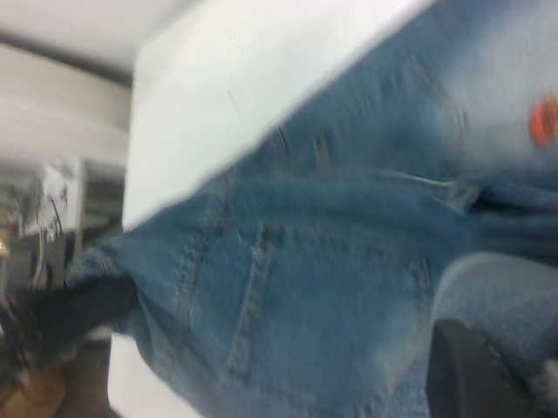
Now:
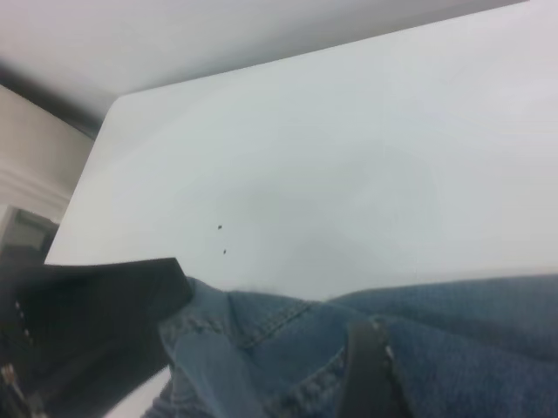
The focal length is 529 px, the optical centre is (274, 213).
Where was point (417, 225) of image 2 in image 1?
[327, 35]
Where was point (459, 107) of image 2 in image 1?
out of view
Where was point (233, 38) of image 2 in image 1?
out of view
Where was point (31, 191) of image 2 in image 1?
[100, 140]
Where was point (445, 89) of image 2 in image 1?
out of view
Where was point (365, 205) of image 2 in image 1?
[302, 39]
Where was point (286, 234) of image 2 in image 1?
[266, 77]
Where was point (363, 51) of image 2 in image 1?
out of view
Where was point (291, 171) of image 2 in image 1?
[261, 40]
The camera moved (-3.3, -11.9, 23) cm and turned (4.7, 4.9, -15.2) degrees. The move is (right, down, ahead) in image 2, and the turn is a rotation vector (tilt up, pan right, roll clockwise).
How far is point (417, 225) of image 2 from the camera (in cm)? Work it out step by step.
Match in image 1: (327, 35)
Lens distortion: small
Without the rotation = (327, 35) rotated by (-4.7, -4.9, 15.2) degrees = (319, 96)
Disparity in y = 96 - 225 = -129 px
Pixels from centre = 96 - 213 = -117 px
Depth = (focal length * move down - pixels from centre * move ahead) / disparity = (529 * (-11.9) - (-117) * 23) / (-129) = (-6295.1 - (-2691)) / (-129) = -3604.1 / (-129) = 27.9 cm
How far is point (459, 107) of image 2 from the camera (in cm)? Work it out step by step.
Match in image 1: out of view, so can't triangulate
Estimated depth: about 29.1 cm
